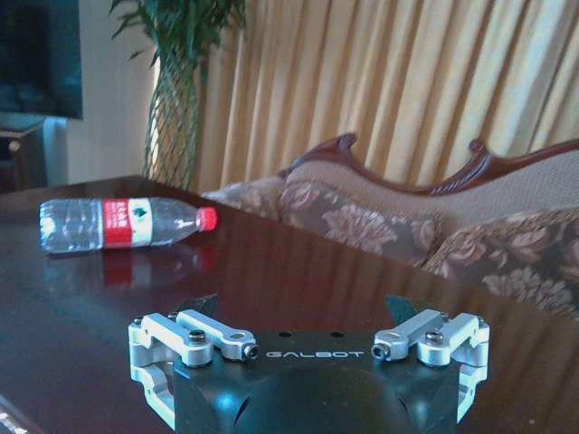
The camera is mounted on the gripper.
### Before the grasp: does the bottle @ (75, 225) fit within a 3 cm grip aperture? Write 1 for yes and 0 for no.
0

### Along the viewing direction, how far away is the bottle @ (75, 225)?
40.1 cm

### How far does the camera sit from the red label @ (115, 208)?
42.7 cm

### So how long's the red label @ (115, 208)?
5.9 cm

